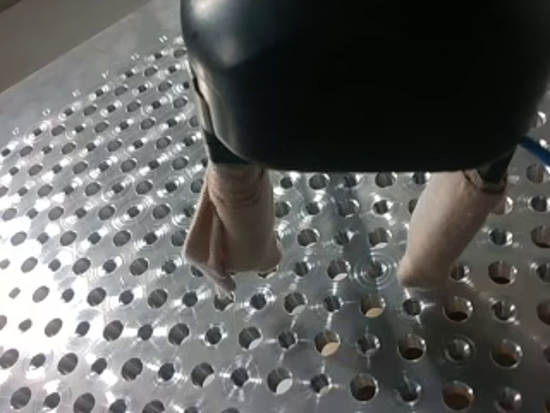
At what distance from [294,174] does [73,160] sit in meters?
0.124

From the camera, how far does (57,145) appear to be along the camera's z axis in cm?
29.2

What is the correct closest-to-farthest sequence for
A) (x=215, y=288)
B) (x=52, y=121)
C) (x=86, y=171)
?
(x=215, y=288), (x=86, y=171), (x=52, y=121)

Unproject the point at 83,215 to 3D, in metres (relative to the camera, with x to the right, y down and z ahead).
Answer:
(-0.090, 0.005, 0.254)

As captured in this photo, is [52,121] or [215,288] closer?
[215,288]

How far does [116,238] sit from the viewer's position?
0.236 m

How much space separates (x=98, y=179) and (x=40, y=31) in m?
1.997

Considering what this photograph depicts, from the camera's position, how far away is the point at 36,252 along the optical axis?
246 mm

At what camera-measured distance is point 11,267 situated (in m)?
0.245

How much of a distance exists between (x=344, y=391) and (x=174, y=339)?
0.068m

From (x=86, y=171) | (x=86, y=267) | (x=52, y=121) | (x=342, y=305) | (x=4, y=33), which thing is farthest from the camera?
(x=4, y=33)

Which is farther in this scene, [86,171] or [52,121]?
[52,121]

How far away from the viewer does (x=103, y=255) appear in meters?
0.232

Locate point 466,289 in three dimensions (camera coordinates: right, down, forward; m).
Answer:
(0.064, 0.028, 0.170)

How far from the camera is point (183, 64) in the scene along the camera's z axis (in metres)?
0.304

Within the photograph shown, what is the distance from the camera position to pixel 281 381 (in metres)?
0.172

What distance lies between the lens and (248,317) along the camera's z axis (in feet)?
0.625

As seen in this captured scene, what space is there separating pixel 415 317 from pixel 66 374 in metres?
0.131

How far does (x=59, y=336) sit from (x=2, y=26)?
2.260m

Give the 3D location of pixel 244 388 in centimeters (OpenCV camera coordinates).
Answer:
(-1.0, 6.1, 17.5)

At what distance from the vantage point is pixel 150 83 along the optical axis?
302mm

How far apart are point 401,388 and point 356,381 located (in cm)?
1.5

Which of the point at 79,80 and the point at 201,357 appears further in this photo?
the point at 79,80
